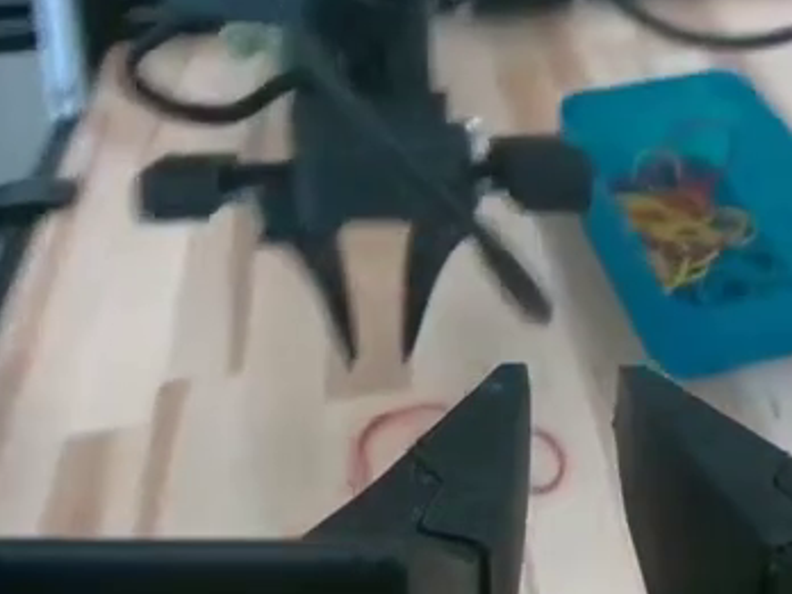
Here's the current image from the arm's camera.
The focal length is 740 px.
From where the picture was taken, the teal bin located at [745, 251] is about 17.7 inches away.
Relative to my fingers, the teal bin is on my right.
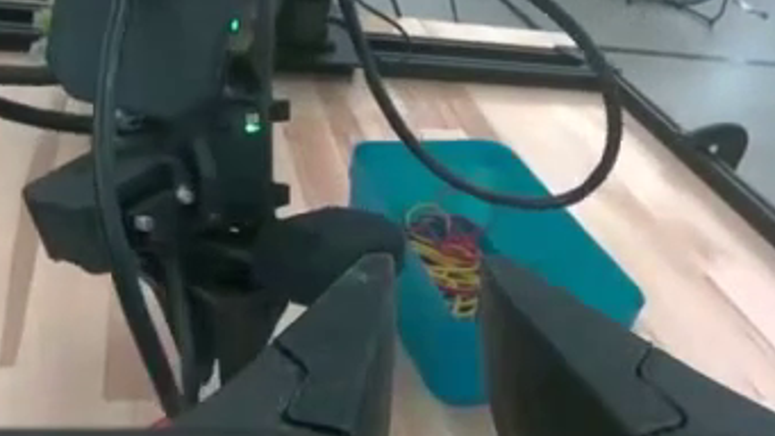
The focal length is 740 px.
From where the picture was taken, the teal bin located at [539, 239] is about 19.9 inches away.
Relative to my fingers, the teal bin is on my right.
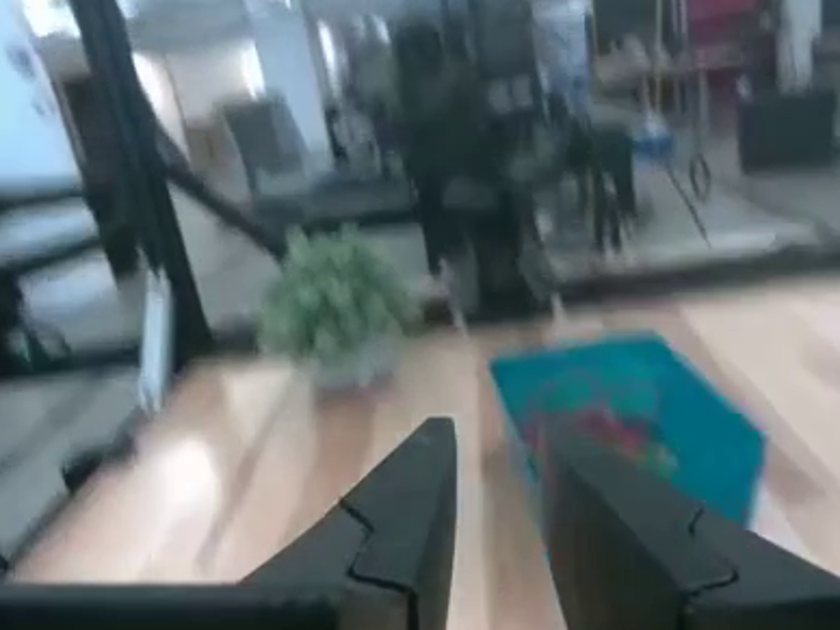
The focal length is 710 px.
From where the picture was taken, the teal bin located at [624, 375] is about 20.5 inches away.
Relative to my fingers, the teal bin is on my right.
